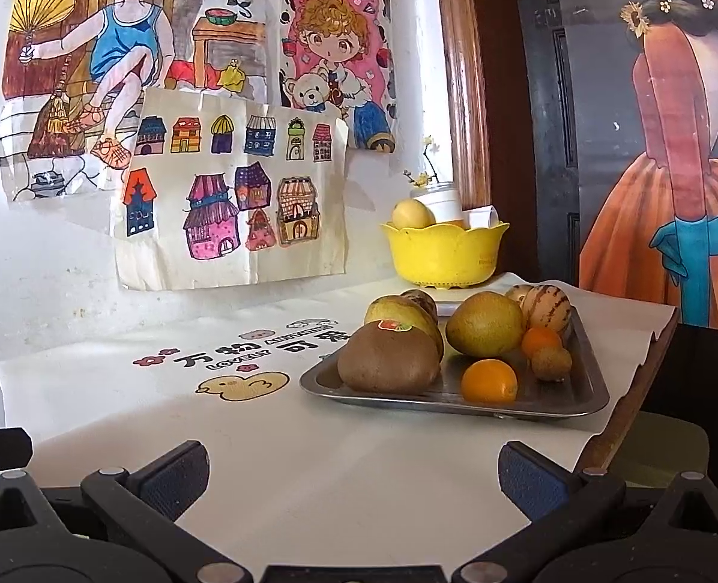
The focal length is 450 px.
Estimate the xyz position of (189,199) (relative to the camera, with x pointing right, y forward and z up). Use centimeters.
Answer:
(-21.5, 53.7, 12.0)

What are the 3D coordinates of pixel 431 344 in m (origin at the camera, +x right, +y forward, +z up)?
(0.047, 0.287, -0.034)

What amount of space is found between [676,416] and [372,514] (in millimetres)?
907

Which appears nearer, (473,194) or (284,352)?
(284,352)

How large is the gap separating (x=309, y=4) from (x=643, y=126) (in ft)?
2.231

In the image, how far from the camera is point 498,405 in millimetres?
241

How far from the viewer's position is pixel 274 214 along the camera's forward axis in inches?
24.65

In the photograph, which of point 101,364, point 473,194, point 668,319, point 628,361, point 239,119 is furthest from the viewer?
point 473,194

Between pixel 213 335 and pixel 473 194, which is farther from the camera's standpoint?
pixel 473 194

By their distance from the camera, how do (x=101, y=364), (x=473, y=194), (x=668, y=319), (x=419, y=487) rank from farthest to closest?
(x=473, y=194), (x=668, y=319), (x=101, y=364), (x=419, y=487)

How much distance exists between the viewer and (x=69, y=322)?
1.457 ft

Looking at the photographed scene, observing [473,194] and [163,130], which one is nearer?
[163,130]

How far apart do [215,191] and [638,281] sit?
815 mm

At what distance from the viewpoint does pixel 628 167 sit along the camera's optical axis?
0.782 m

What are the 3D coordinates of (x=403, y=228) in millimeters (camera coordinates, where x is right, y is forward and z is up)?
(66, 661, 94)

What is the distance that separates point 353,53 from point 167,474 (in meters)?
0.771

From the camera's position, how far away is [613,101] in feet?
2.529

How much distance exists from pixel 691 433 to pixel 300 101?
896 mm

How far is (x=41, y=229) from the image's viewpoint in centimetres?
41.2

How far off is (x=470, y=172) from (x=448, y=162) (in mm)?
55

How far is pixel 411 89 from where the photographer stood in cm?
81.7

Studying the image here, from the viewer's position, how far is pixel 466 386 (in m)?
0.263

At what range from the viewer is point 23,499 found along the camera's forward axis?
0.058m
